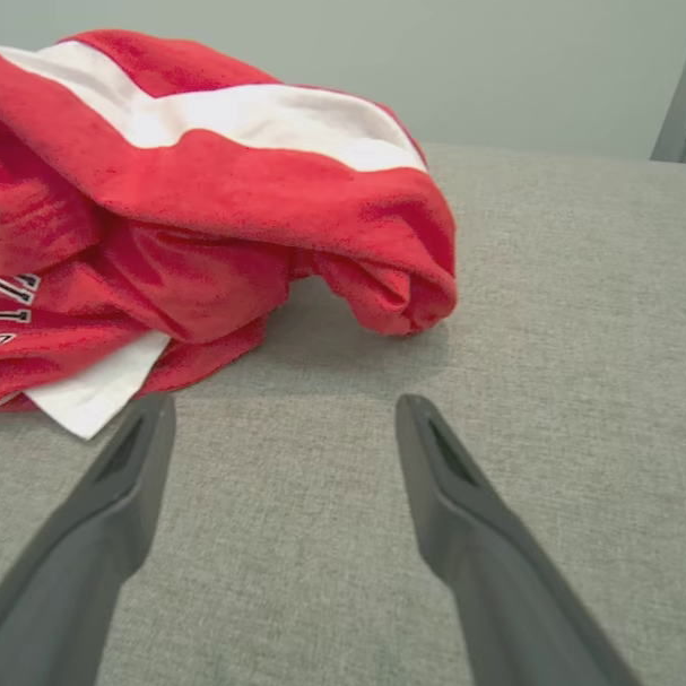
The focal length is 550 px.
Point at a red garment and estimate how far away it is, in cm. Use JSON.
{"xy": [168, 183], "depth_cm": 17.5}
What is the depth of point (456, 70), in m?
0.630
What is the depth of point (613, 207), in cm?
31.3
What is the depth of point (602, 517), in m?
0.174
